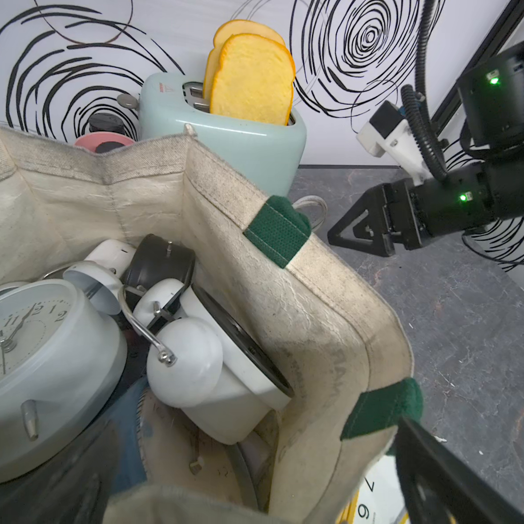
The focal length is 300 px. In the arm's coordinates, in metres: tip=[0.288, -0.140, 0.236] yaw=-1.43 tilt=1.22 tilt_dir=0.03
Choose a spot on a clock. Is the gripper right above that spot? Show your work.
Clock: at (6, 387)
Going straight down, the gripper lands at: (183, 505)
Gap right in the picture ≈ -0.113 m
Gap up in the picture ≈ 0.033 m
Picture right, in the arm's axes = (cos(yaw), sin(yaw)) = (cos(-1.43), sin(-1.43)) = (0.140, -0.990)
Picture up, in the arm's axes = (-sin(yaw), cos(yaw)) = (0.990, 0.140)
Move = gap right × picture right + gap up × picture up = -0.113 × (0.140, -0.990) + 0.033 × (0.990, 0.140) = (0.017, 0.116) m
Goal = tip + move = (0.288, -0.140) + (0.017, 0.116) = (0.305, -0.024) m
Distance to move = √(0.017² + 0.116²) = 0.117 m
Lined up (within 0.02 m)? 0.117 ≥ 0.02, so no
